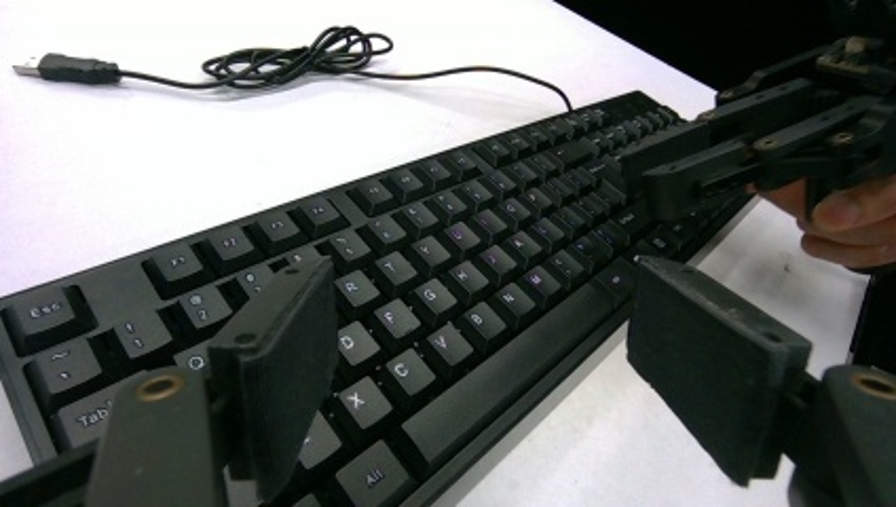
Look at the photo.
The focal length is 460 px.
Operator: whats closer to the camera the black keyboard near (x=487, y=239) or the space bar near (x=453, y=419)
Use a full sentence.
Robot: The black keyboard near (x=487, y=239) and the space bar near (x=453, y=419) differ in depth, and the closer of them is the space bar.
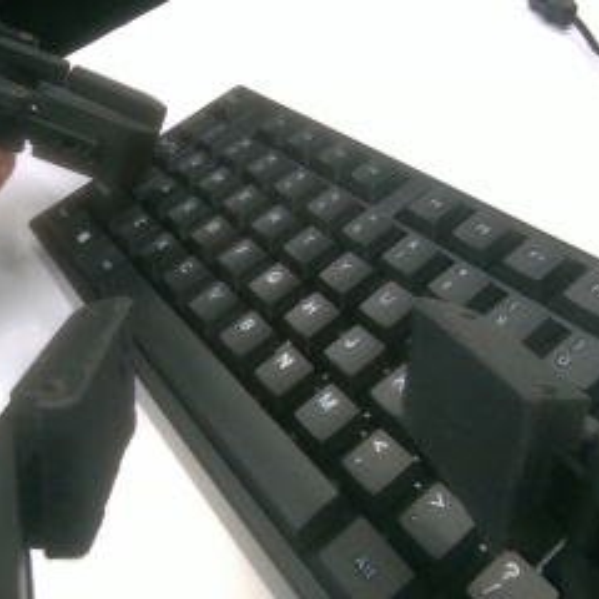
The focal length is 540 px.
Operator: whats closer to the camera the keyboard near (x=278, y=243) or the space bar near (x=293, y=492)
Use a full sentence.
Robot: The keyboard near (x=278, y=243) and the space bar near (x=293, y=492) differ in depth, and the closer of them is the space bar.
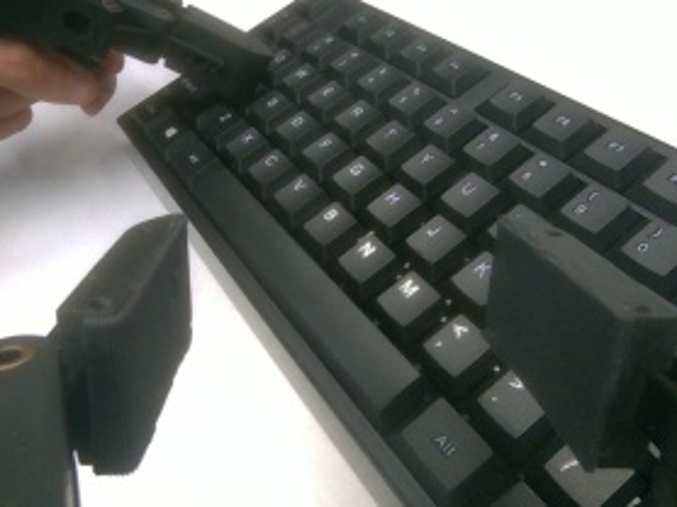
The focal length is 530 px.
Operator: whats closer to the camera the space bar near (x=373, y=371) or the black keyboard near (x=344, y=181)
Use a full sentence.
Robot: The space bar near (x=373, y=371) and the black keyboard near (x=344, y=181) differ in depth, and the closer of them is the space bar.
